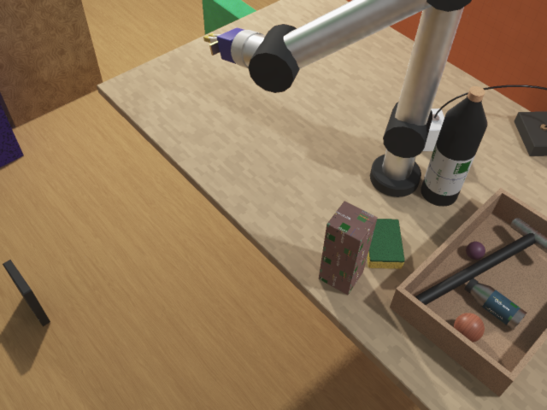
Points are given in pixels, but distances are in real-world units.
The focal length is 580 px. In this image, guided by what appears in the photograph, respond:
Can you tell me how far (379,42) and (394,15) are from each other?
2.544 feet

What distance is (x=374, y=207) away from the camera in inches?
53.31

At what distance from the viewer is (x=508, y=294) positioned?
47.66 inches

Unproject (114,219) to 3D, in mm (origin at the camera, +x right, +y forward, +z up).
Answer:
(-688, 2495, -65)

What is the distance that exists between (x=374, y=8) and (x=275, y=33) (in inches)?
7.66

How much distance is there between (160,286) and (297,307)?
548mm

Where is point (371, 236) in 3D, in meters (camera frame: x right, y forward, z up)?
(0.191, 1.125, -0.061)

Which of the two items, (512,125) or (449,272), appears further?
(512,125)

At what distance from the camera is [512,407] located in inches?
41.82

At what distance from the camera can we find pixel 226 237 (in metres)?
2.45

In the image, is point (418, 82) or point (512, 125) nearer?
point (418, 82)

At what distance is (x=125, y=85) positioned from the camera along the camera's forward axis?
63.50 inches

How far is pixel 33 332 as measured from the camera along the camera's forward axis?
2155 mm

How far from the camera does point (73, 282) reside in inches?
90.36

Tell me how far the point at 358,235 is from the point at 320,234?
0.807ft

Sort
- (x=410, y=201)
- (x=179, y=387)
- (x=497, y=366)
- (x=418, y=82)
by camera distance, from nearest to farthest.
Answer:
1. (x=497, y=366)
2. (x=418, y=82)
3. (x=410, y=201)
4. (x=179, y=387)

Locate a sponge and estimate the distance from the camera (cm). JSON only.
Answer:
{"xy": [386, 245], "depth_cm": 124.8}

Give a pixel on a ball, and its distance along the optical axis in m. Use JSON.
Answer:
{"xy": [475, 250], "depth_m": 1.237}

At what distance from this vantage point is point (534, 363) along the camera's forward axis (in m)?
1.12
